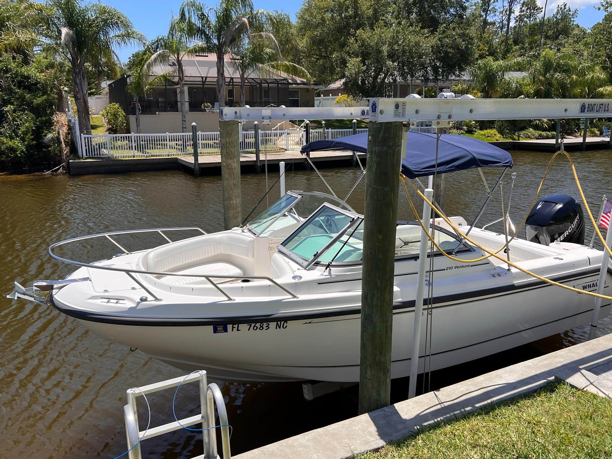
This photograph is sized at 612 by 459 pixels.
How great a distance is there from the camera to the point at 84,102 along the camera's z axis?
72.2ft

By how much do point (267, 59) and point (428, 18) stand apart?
14.0m

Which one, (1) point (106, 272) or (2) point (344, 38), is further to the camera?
(2) point (344, 38)

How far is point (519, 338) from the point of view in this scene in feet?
19.1

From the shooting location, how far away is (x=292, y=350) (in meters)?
4.85

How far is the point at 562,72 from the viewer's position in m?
30.2

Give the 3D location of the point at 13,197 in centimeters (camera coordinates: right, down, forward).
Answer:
(-941, -104, 1570)

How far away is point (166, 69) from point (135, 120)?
10.8ft

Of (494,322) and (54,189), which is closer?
(494,322)

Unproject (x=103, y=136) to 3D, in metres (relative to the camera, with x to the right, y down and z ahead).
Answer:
(-8.59, -3.96, 20.66)

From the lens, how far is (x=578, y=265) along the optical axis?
6.10m

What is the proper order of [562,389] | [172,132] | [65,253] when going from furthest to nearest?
[172,132] > [65,253] > [562,389]

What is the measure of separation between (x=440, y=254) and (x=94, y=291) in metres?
3.68

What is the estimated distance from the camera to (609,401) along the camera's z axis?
3914 mm

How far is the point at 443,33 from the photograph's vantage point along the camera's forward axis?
103ft

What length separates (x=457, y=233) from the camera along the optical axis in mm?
5484

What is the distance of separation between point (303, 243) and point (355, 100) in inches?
1103

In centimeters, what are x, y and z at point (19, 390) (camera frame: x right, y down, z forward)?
(-335, 188, 570)

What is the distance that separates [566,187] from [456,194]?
3798mm

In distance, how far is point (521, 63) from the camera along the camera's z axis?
3341 cm

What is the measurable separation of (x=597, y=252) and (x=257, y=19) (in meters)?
21.0

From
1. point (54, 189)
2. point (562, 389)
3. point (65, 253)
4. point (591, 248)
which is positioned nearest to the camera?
point (562, 389)

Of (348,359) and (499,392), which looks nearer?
(499,392)
